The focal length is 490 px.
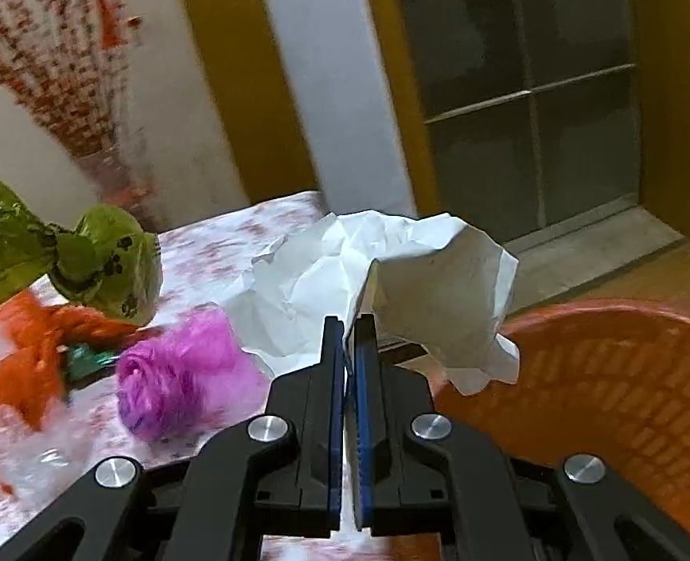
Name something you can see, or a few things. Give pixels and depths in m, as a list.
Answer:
- magenta bag (185, 377): 0.356 m
- crumpled white paper (391, 280): 0.116 m
- orange trash basket (671, 409): 0.356 m
- orange bag (25, 359): 0.355 m

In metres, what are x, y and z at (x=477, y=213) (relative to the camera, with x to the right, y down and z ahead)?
(0.436, -0.213, 1.572)

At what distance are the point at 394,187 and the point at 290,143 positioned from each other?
0.893ft

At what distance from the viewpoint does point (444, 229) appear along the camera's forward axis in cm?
12.0

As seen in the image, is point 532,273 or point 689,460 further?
point 532,273

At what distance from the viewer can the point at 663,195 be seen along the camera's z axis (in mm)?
1515

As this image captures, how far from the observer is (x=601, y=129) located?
1488mm

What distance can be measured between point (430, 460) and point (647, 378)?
1.254 ft

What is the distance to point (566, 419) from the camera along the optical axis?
424mm

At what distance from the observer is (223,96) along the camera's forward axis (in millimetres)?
944

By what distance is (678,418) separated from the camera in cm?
35.1

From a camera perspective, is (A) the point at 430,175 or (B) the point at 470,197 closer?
(A) the point at 430,175

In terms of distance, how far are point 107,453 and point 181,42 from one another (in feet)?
2.688

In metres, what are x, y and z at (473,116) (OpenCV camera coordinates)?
(0.388, -0.484, 1.386)

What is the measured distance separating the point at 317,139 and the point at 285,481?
3.360 ft

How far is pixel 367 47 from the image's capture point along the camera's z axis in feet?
3.119

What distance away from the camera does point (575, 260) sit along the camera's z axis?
156.1 centimetres

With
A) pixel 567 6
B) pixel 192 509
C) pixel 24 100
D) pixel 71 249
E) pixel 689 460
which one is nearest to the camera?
pixel 192 509
